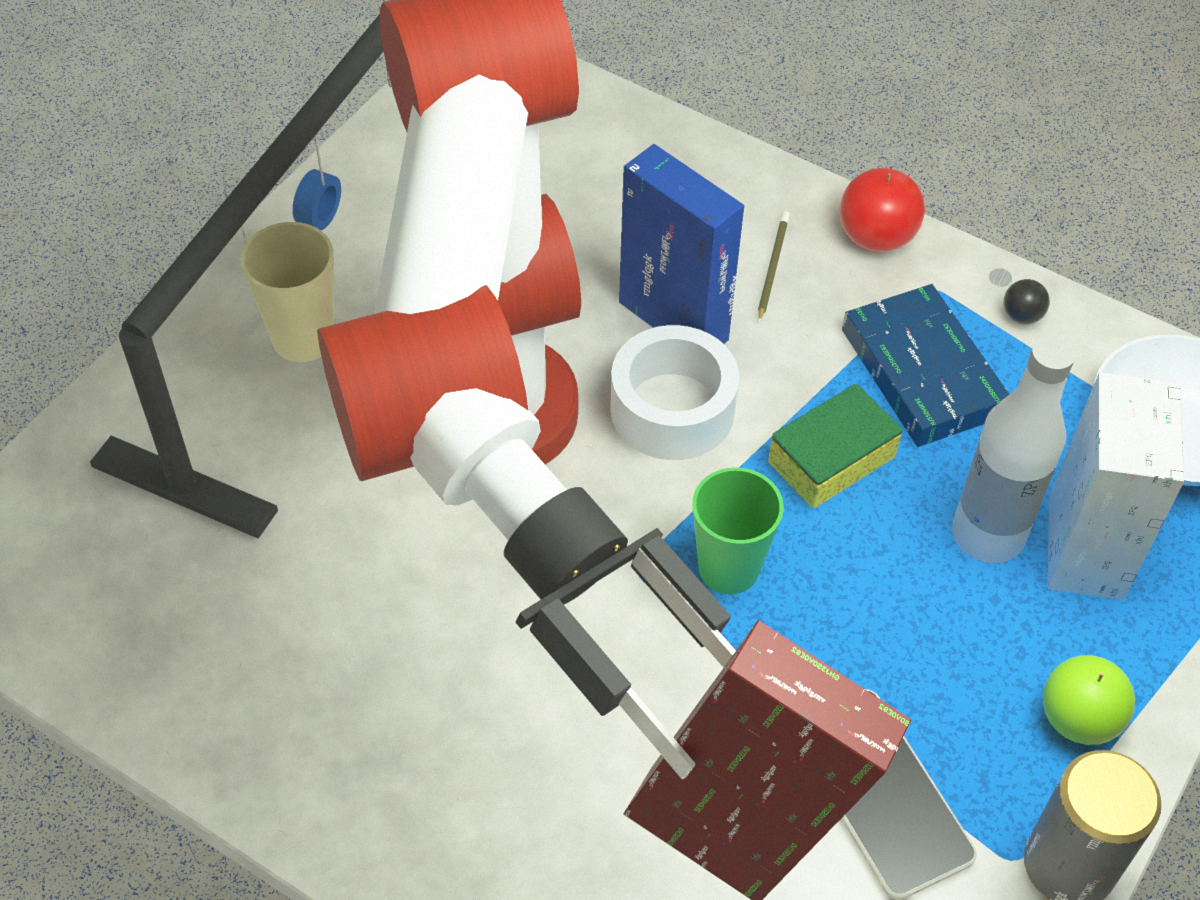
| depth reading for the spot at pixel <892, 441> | 4.6 ft |
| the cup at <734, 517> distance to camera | 4.5 ft |
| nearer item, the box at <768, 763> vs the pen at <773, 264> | the box |
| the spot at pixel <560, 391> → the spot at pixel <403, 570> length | 0.7 ft |
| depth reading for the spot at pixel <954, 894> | 4.0 ft |
